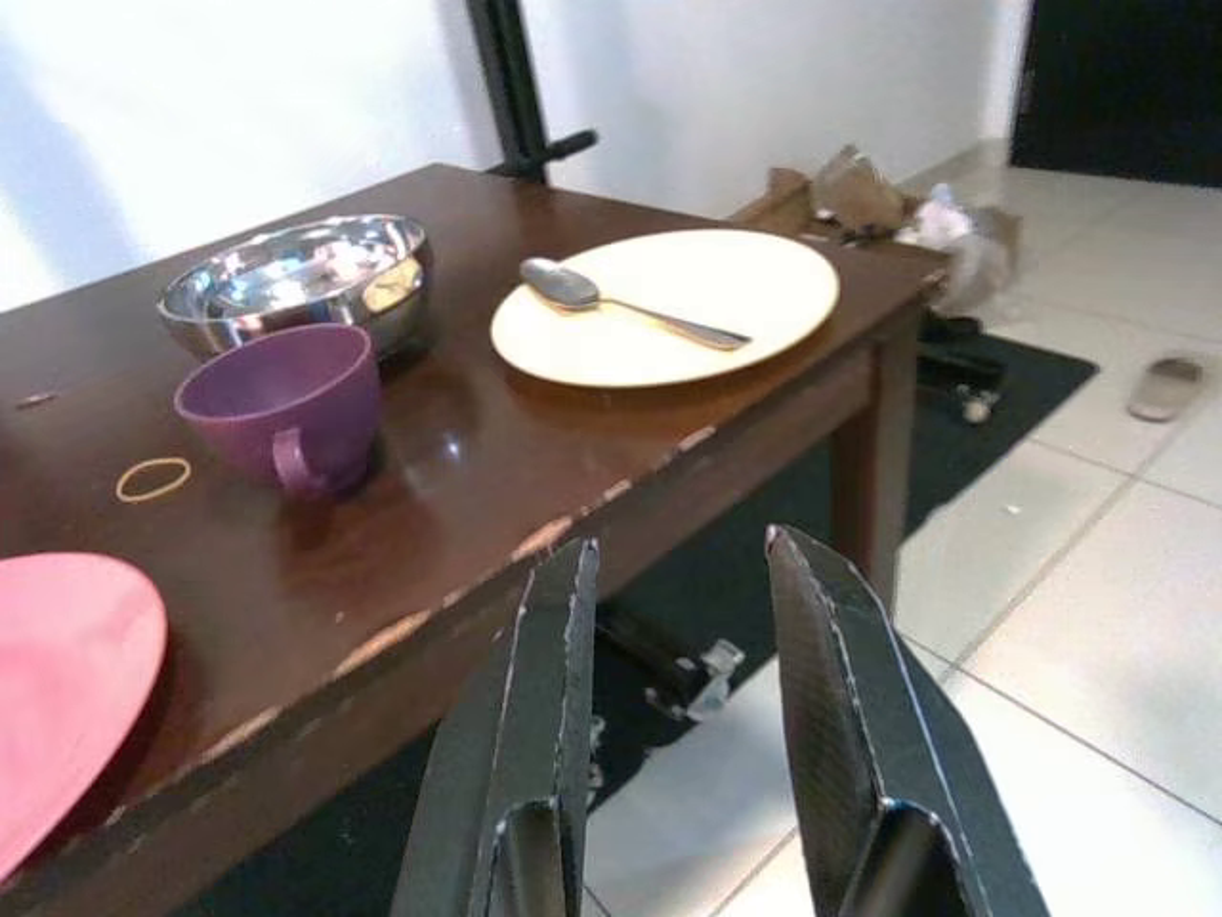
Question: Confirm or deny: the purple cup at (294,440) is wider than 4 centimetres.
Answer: Yes

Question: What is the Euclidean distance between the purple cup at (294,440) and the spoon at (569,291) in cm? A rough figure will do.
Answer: About 21 centimetres

